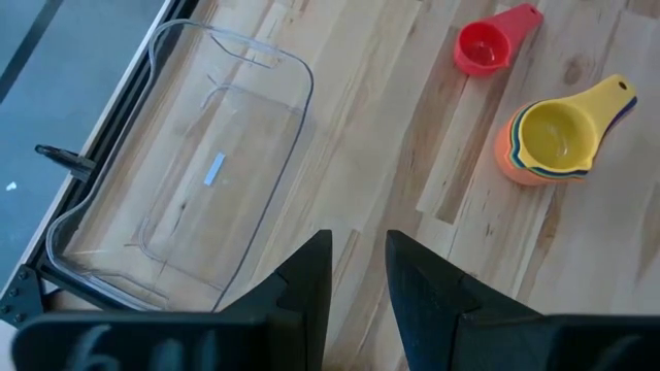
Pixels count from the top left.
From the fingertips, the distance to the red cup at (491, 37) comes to 381mm.
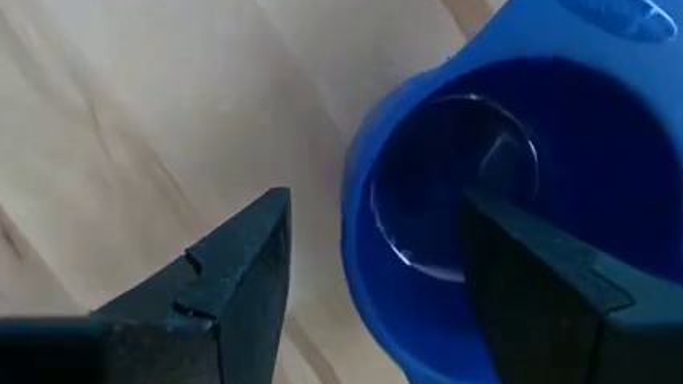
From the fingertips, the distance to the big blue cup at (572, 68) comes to 49mm.
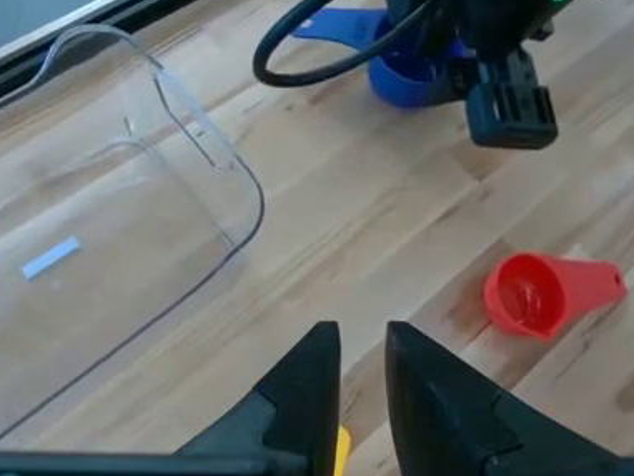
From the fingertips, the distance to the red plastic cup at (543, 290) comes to 338mm.
